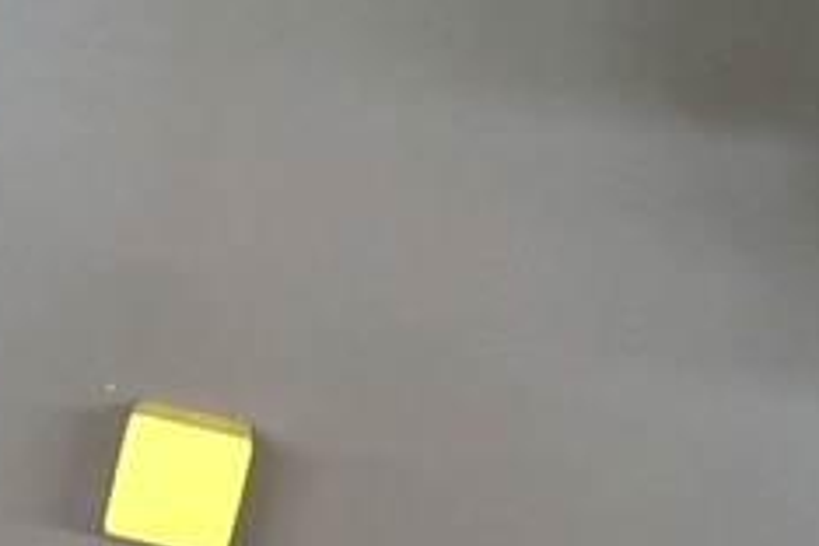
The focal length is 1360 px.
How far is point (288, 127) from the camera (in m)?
0.558
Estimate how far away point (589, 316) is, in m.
0.569
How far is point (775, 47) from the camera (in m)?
0.552
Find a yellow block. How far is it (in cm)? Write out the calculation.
Position in the image: (183, 460)
Endpoints: (164, 544), (196, 415)
Size in the image = √((196 - 164)² + (544 - 415)²) = 133 px
True size ≈ 5.2 cm
Distance from the camera = focal length · true size / size in the image = 1360 · 5.2 / 133 = 53.2 cm
